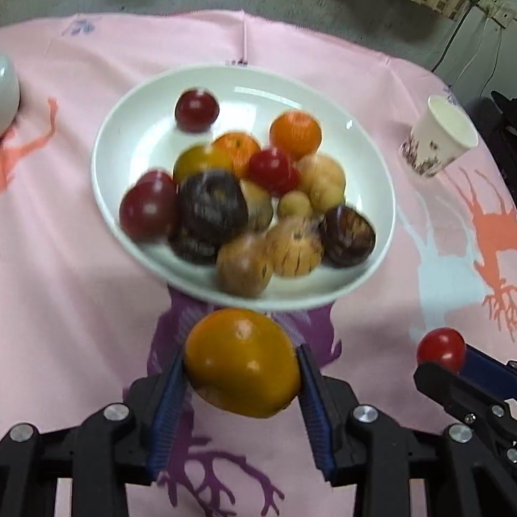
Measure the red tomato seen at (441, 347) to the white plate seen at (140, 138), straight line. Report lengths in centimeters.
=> 26.8
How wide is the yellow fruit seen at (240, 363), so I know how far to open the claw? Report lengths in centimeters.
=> 3.8
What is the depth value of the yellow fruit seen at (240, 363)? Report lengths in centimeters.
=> 9.7
